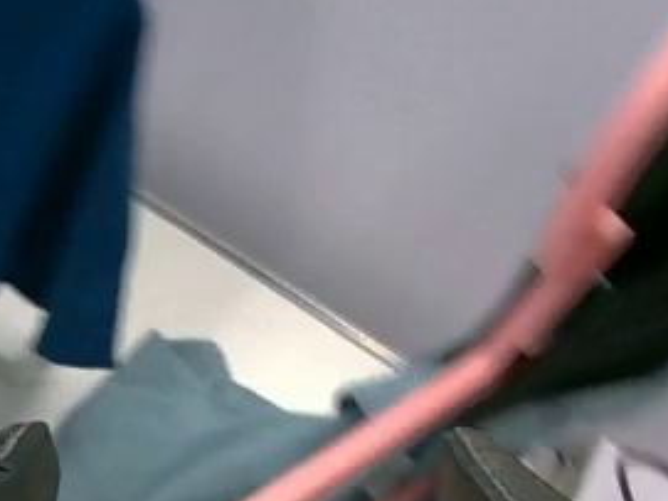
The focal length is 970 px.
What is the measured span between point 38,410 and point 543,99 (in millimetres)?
454

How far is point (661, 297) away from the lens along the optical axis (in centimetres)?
26.3

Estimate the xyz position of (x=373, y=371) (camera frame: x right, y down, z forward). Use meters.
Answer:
(0.033, 0.105, 0.834)

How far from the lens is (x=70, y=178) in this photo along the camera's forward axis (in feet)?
1.70

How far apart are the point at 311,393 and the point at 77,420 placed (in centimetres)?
22.7

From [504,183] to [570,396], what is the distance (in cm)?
54.9

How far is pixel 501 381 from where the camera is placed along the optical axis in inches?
10.98

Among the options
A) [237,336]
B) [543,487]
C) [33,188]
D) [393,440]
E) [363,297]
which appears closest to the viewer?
[543,487]

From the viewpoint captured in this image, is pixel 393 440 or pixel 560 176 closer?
pixel 393 440

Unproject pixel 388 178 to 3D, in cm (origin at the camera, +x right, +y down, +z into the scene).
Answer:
(4.7, -6.1, 86.5)

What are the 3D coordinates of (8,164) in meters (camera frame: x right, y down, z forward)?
(-0.170, -0.045, 0.502)

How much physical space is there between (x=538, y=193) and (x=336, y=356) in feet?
0.71

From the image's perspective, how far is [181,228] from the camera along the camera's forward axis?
88.7 cm

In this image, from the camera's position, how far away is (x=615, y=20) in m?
0.74

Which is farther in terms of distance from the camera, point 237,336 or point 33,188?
point 237,336

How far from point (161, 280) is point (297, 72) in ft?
0.71

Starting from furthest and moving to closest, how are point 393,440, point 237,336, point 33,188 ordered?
point 237,336 → point 33,188 → point 393,440

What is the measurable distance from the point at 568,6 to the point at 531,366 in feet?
1.76

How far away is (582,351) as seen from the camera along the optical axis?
27.3 cm

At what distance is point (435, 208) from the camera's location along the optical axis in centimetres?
85.7

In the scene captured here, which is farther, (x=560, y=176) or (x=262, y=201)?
(x=262, y=201)

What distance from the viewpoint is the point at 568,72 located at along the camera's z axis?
2.531 feet

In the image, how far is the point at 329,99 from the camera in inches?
33.83
